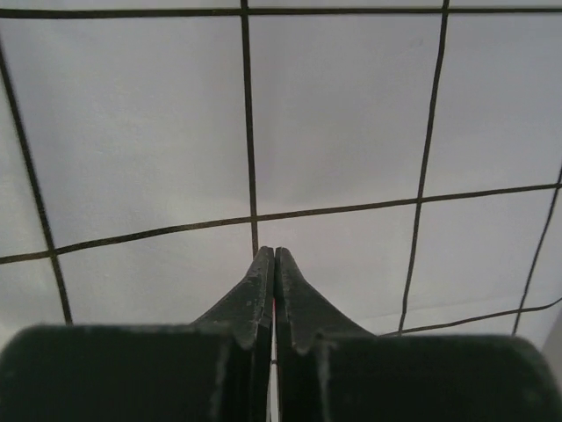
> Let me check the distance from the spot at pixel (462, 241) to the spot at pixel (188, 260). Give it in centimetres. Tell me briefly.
Approximately 14.5 cm.
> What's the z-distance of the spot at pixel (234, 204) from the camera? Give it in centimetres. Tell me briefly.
It's roughly 16.7 cm from the lens.
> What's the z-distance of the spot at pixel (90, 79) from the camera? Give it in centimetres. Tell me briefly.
I'd estimate 13.5 cm.
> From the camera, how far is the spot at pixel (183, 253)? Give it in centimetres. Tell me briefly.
Around 17.0 cm.
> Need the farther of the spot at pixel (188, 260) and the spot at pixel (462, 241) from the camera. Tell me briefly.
The spot at pixel (462, 241) is more distant.
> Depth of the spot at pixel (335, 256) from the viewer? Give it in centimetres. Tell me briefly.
That's 19.0 cm.
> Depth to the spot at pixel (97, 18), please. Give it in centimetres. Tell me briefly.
Approximately 12.7 cm.
